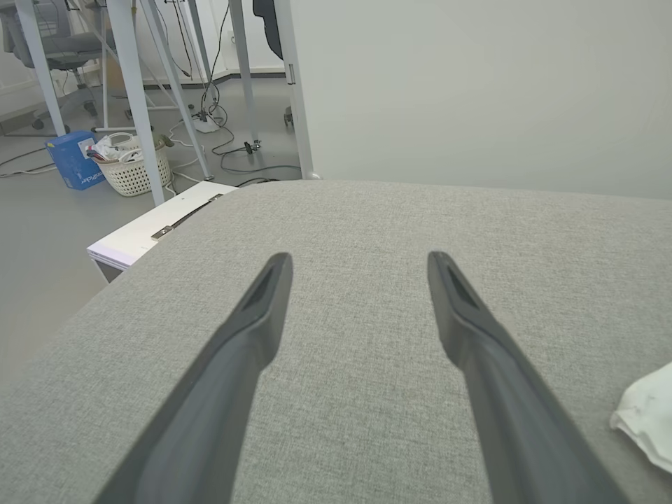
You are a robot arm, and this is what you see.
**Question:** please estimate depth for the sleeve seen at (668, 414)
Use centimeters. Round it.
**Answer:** The sleeve seen at (668, 414) sits 16 centimeters from the camera.

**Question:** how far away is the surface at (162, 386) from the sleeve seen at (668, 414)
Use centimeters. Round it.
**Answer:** Going straight from the sleeve seen at (668, 414) to the surface at (162, 386) covers 28 centimeters.

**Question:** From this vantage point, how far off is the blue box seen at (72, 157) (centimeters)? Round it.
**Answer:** The depth at the blue box seen at (72, 157) is 130 centimeters.

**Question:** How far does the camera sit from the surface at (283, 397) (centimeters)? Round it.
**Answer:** Relative to the camera, the surface at (283, 397) sits at a depth of 20 centimeters.

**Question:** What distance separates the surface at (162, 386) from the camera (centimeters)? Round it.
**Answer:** Looking through the camera, the surface at (162, 386) is about 21 centimeters away.

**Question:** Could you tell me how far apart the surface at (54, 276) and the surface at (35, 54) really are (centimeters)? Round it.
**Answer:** Going straight from the surface at (54, 276) to the surface at (35, 54) covers 87 centimeters.

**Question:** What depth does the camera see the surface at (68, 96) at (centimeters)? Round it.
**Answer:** The z-distance from the camera to the surface at (68, 96) is 211 centimeters.

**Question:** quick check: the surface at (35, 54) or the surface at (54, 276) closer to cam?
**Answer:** Of the surface at (35, 54) and the surface at (54, 276), the one in front from the camera's view is the surface at (54, 276).

